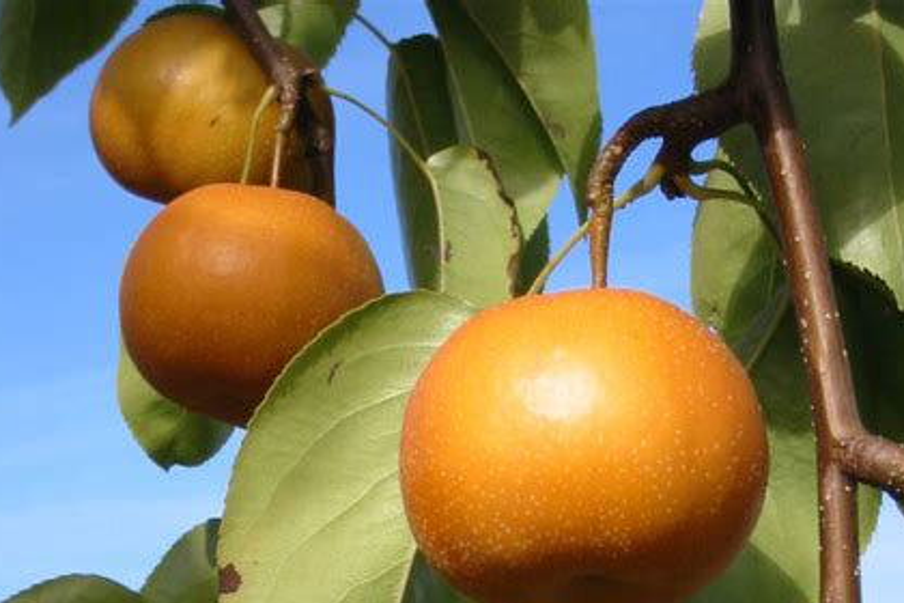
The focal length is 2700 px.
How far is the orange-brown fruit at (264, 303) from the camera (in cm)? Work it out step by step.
Edge pixels: (143, 378), (325, 201)
True size ≈ 6.8 cm
Size in pixels = √((325 − 143)² + (378 − 201)²) = 254 px
Depth = focal length × true size ÷ size in pixels = 2700 × 6.8 ÷ 254 = 72.3 cm
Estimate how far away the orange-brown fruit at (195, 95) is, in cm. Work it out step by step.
Edge pixels: (174, 9), (174, 198)
True size ≈ 5.6 cm
Size in pixels = 198 − 9 = 189 px
Depth = focal length × true size ÷ size in pixels = 2700 × 5.6 ÷ 189 = 80.0 cm
